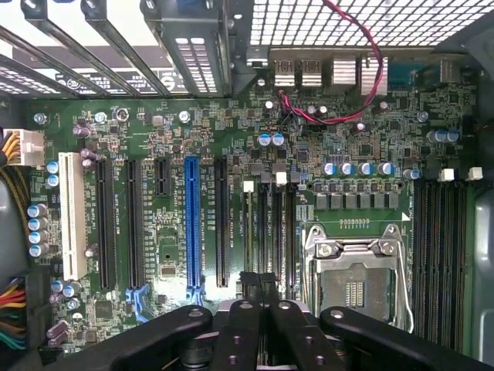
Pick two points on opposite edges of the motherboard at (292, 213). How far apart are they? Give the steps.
Real span: about 30.6 cm
Opposite edges: (46, 225), (467, 205)
Span in the image = sqrt((467 - 46)^2 + (225 - 205)^2) = 421 px
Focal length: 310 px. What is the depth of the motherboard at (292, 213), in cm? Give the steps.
Depth = focal length * real span / span in the image = 310 * 30.6 / 421 = 22.5 cm
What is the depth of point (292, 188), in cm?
20.6
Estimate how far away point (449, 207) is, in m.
0.221
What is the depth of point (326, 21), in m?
0.150
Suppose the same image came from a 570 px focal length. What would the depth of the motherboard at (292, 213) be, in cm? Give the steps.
Depth = focal length * real span / span in the image = 570 * 30.6 / 421 = 41.4 cm
